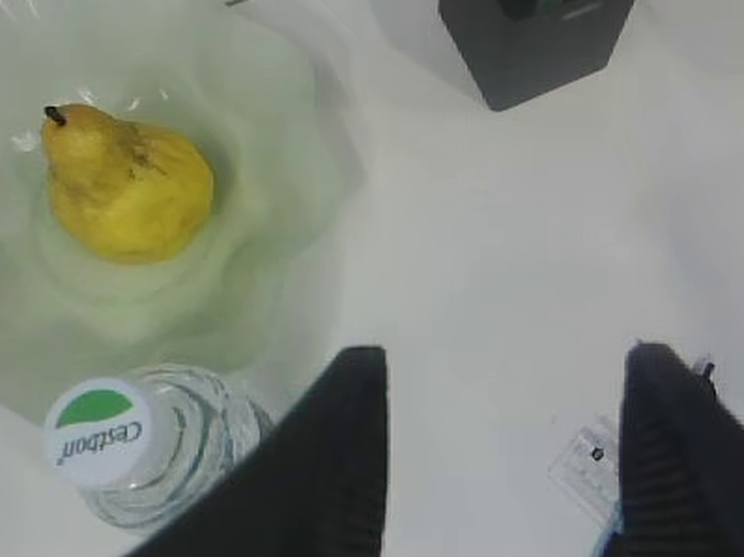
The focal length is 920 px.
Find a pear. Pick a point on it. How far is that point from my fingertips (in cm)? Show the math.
Where the fingertips would meet: pixel (506, 410), depth ≈ 12.0 cm
Pear: pixel (128, 182), depth ≈ 40.3 cm
Ahead = object depth − fingertip depth = 40.3 − 12.0 = 28.3 cm
Right of the fingertips ≈ -16.0 cm
Down from the fingertips ≈ -2.6 cm
Total distance = √(ahead² + right² + down²) = √(28.3² + (-16.0)² + (-2.6)²) = 32.6 cm
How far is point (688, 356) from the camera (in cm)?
46.3
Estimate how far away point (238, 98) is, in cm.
47.0
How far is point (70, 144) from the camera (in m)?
0.388
